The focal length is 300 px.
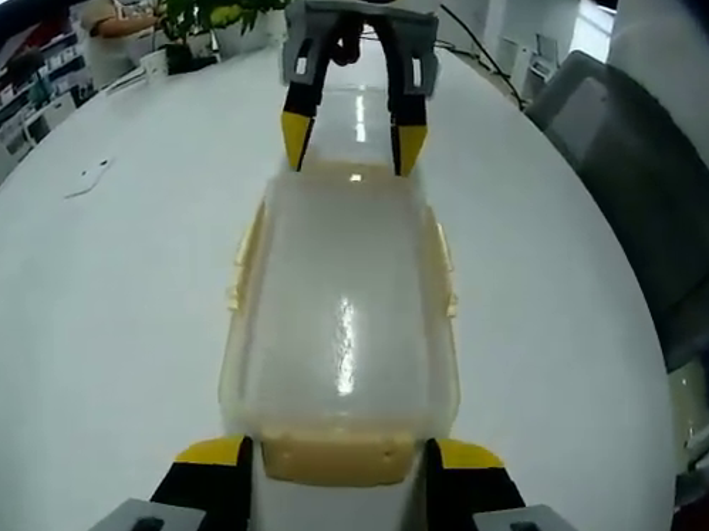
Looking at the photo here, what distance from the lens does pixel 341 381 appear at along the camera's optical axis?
0.125 metres

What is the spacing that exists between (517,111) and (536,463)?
1.622ft

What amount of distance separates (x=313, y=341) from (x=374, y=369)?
0.031 m

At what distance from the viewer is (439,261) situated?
17.3cm

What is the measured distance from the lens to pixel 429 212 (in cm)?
20.3

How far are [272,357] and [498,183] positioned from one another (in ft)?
0.756

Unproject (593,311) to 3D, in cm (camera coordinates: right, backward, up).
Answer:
(17.2, -16.3, -2.6)

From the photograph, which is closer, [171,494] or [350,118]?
[171,494]

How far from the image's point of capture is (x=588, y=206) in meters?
0.246

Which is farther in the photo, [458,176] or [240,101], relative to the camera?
[240,101]

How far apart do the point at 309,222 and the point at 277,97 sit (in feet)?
0.857

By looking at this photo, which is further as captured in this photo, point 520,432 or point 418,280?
point 418,280

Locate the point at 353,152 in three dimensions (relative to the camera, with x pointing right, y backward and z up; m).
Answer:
(-0.001, -0.251, 0.099)

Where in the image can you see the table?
(61, 320)

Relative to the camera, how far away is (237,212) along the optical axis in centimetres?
19.9

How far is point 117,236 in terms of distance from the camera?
0.611 feet

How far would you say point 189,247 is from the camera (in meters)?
0.178

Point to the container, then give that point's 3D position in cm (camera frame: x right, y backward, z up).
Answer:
[343, 323], at (-0.5, -14.2, -2.7)

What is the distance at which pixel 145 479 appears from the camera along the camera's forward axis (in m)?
0.090
